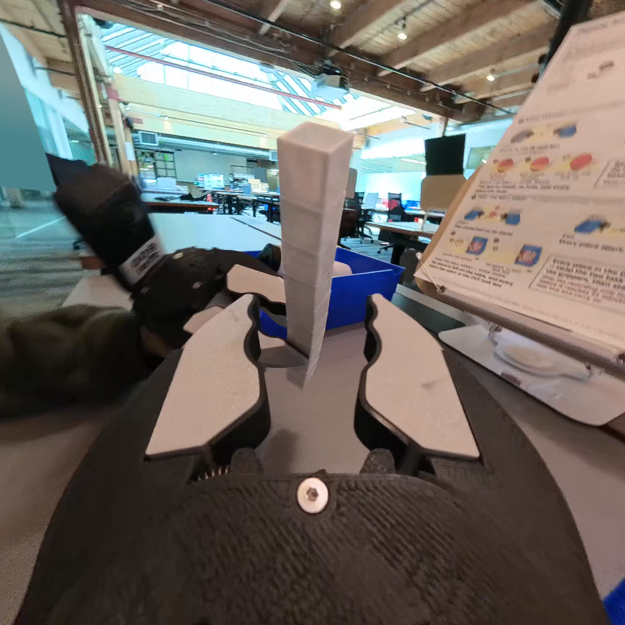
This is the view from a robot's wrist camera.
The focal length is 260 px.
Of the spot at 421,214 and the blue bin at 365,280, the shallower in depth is the blue bin at 365,280.
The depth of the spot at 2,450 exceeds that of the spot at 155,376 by 14.3 centimetres.
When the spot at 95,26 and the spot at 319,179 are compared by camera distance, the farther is the spot at 95,26.
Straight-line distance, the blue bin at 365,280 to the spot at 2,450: 45.6 centimetres.
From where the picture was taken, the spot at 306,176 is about 9.1 centimetres away.
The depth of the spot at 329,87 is 450.3 centimetres.
